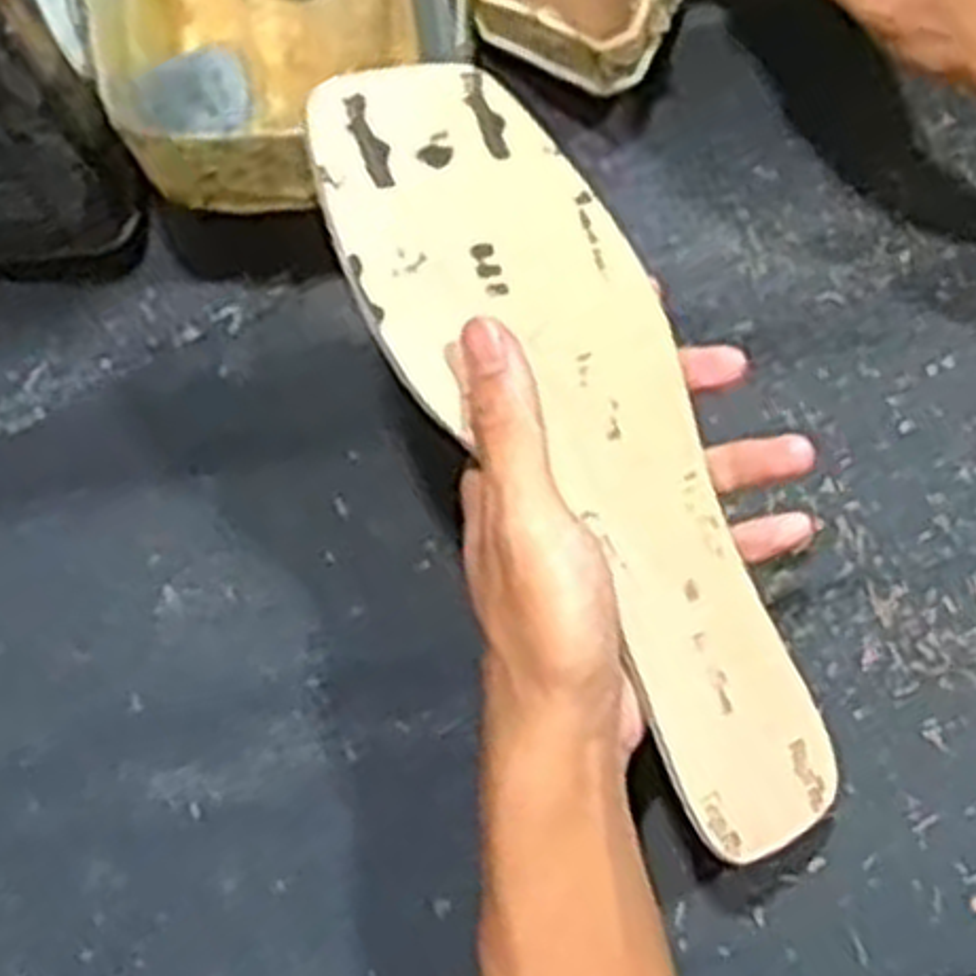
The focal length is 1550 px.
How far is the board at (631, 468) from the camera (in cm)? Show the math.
Endpoints: (340, 75), (828, 815)
Physical span: about 26.1 cm
Span in the image = sqrt((828 - 340)^2 + (815 - 75)^2) = 886 px
Distance = focal length * physical span / span in the image = 1550 * 26.1 / 886 = 45.7 cm
